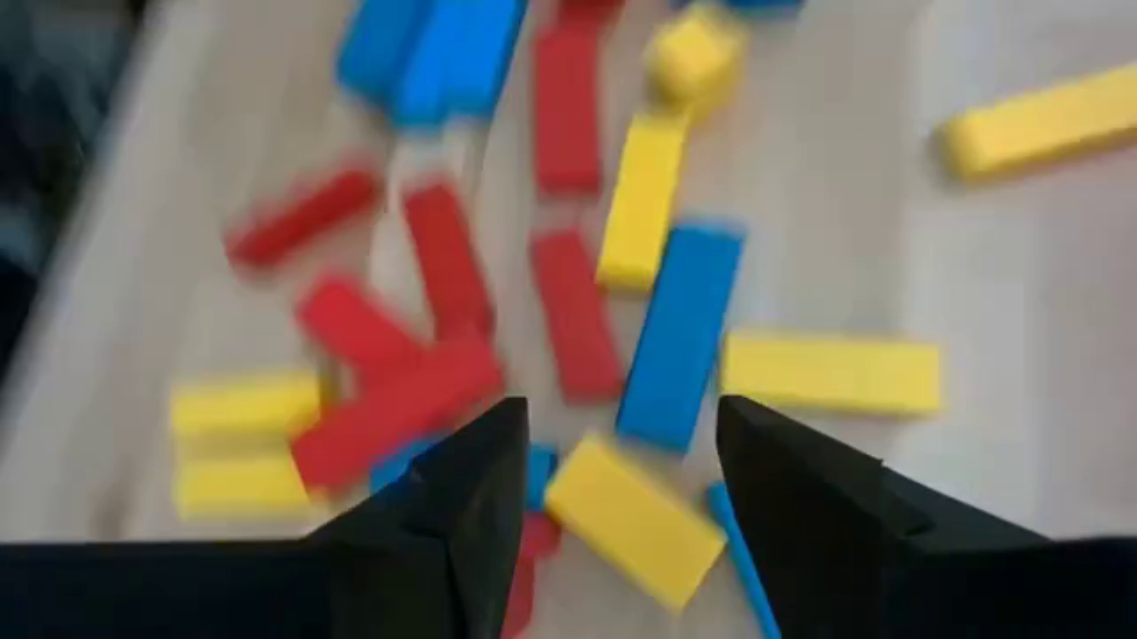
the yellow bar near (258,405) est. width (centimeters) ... 2.5
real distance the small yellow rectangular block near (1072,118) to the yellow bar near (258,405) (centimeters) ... 34.4
